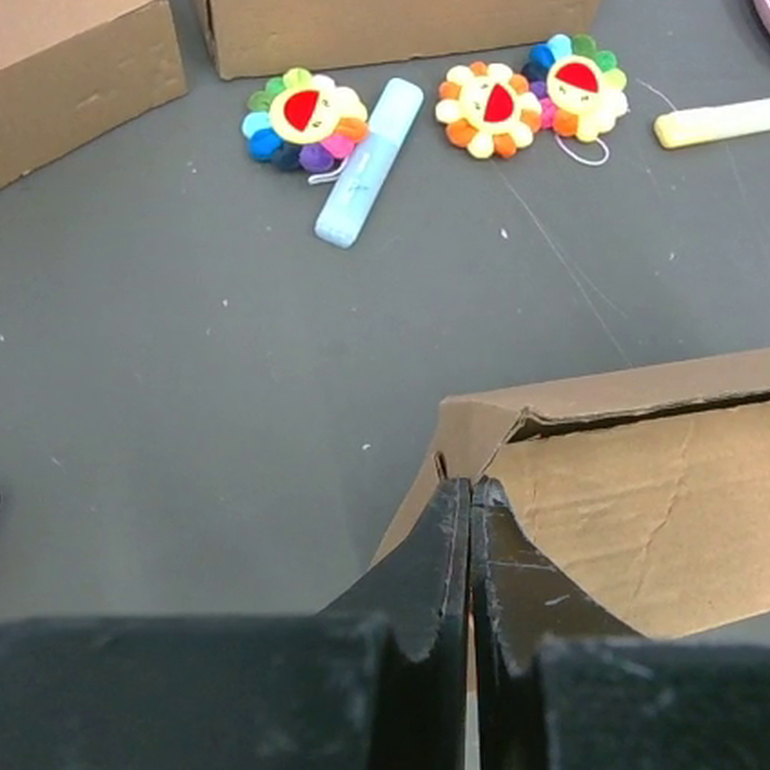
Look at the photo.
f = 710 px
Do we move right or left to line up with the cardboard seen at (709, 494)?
right
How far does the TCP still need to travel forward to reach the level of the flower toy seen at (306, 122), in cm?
29.9 centimeters
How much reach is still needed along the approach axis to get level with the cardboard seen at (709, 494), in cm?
2.6 centimeters
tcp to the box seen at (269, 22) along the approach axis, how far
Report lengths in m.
0.336 meters
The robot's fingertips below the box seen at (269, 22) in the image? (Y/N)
Y
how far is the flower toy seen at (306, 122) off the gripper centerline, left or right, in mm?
95 millimeters to the left
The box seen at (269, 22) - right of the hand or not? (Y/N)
N
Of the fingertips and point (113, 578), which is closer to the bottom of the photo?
point (113, 578)
